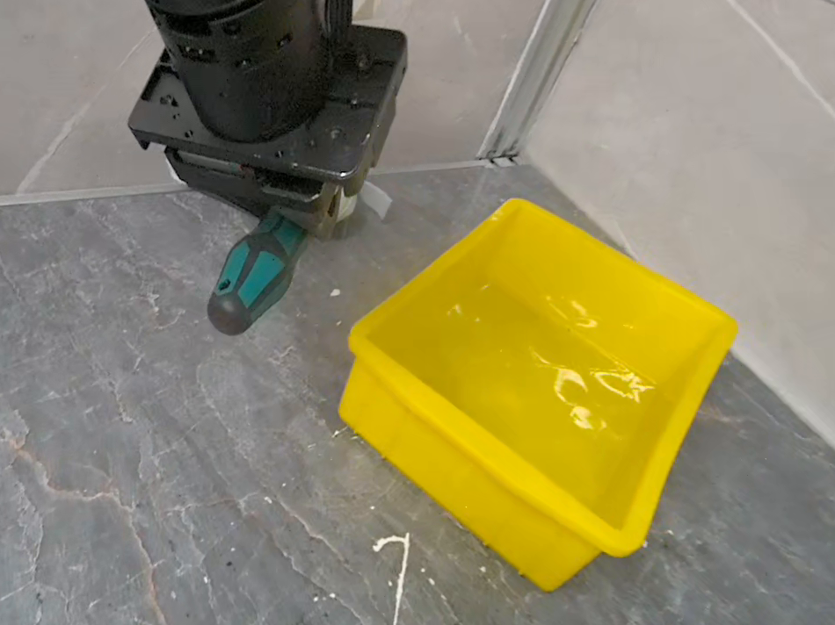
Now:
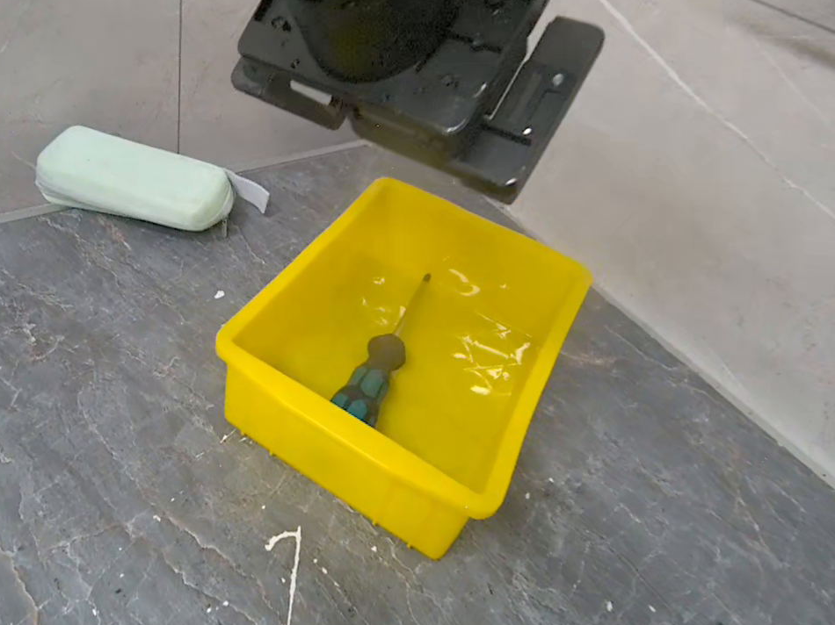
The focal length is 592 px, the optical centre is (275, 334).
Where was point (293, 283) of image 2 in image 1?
[425, 289]
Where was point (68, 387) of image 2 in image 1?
[188, 359]
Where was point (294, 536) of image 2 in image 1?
[402, 542]
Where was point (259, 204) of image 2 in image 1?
[379, 210]
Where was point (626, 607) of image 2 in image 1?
out of view
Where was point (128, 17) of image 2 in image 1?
hidden
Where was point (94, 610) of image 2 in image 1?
[205, 578]
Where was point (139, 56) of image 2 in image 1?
hidden
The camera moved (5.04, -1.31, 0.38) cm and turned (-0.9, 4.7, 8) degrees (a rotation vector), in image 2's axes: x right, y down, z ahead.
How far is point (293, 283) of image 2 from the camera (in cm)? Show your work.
Same point in image 1: (425, 289)
Lens distortion: small
Without the rotation = (425, 289) rotated by (0.9, -4.7, -8) degrees = (366, 264)
Shift in x = 366 − 293 = 73 px
Pixels from centre = 366 − 275 = 91 px
Depth = (focal length × move right − pixels from centre × move ahead) ÷ shift = (592 × 5.04 − 91 × 0.38) ÷ 73 = (2983.68 − 34.58) ÷ 73 = 2949.1 ÷ 73 = 40.4 cm
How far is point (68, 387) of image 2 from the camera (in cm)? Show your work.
Same point in image 1: (188, 359)
Lens distortion: small
Without the rotation = (188, 359) rotated by (0.9, -4.7, -8) degrees = (142, 365)
Shift in x = 142 − 68 = 74 px
Pixels from centre = 142 − 275 = -133 px
Depth = (focal length × move right − pixels from centre × move ahead) ÷ shift = (592 × 5.04 − (-133) × 0.38) ÷ 74 = (2983.68 − (-50.54)) ÷ 74 = 3034.22 ÷ 74 = 41.0 cm
